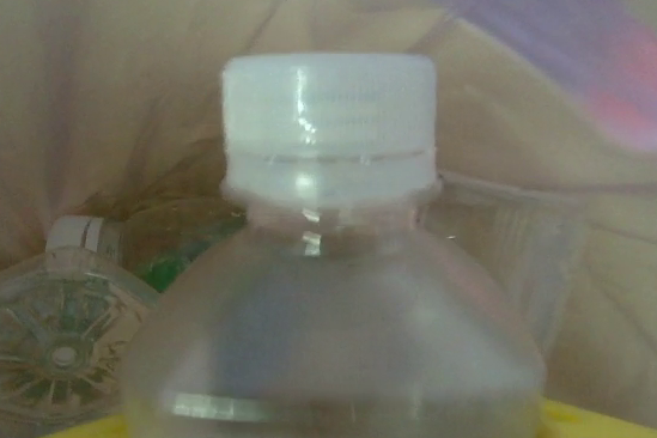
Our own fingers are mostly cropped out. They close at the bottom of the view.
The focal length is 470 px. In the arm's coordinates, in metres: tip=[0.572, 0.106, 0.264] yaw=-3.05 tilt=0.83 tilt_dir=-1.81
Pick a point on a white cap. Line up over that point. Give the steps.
White cap: at (330, 131)
Going straight down, the gripper lands at: (341, 419)
Error right in the image: about -0.013 m
Error up in the image: about 0.042 m
Image right, in the arm's axes = (cos(yaw), sin(yaw)) = (cos(-3.05), sin(-3.05)) = (-0.996, -0.091)
Image up, in the arm's axes = (-sin(yaw), cos(yaw)) = (0.091, -0.996)
Move = error right * image right + error up * image up = -0.013 * (-0.996, -0.091) + 0.042 * (0.091, -0.996) = (0.017, -0.041) m
Goal = tip + move = (0.572, 0.106) + (0.017, -0.041) = (0.589, 0.065) m
Distance to move = sqrt(0.017^2 + (-0.041)^2) = 0.044 m
Already lined up (within 0.02 m)? 0.044 >= 0.02, so no
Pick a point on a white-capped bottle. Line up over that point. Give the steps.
White-capped bottle: at (333, 372)
Going straight down, the gripper lands at: (341, 419)
Error right in the image: about -0.012 m
Error up in the image: about 0.007 m
Image right, in the arm's axes = (cos(yaw), sin(yaw)) = (cos(-3.05), sin(-3.05)) = (-0.996, -0.091)
Image up, in the arm's axes = (-sin(yaw), cos(yaw)) = (0.091, -0.996)
Move = error right * image right + error up * image up = -0.012 * (-0.996, -0.091) + 0.007 * (0.091, -0.996) = (0.013, -0.006) m
Goal = tip + move = (0.572, 0.106) + (0.013, -0.006) = (0.585, 0.100) m
Distance to move = sqrt(0.013^2 + (-0.006)^2) = 0.014 m
Already lined up (within 0.02 m)? 0.014 < 0.02, so yes
